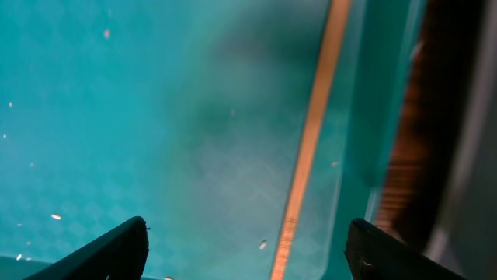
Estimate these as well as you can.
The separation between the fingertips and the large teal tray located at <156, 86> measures 78 millimeters.
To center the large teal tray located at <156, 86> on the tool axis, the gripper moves 43 millimeters left and 44 millimeters up.
